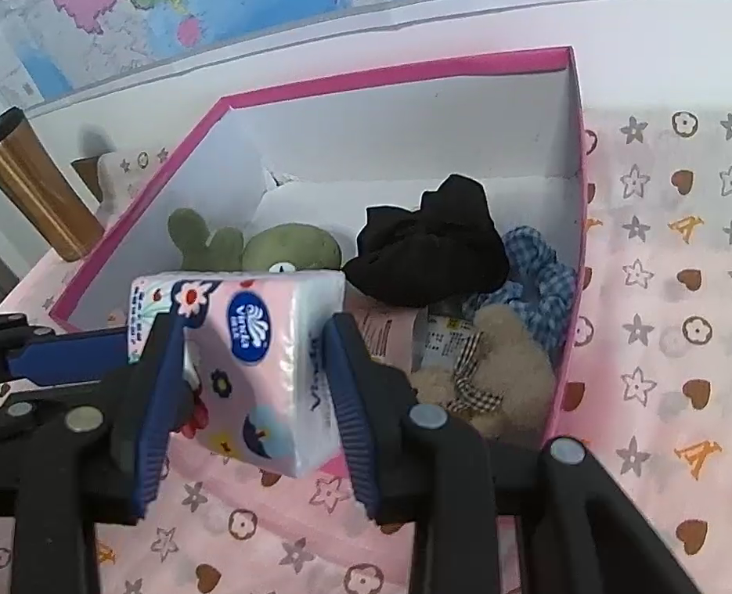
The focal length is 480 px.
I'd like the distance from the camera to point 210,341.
0.119 metres
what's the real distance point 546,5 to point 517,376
0.226 metres
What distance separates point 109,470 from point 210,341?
0.057 metres
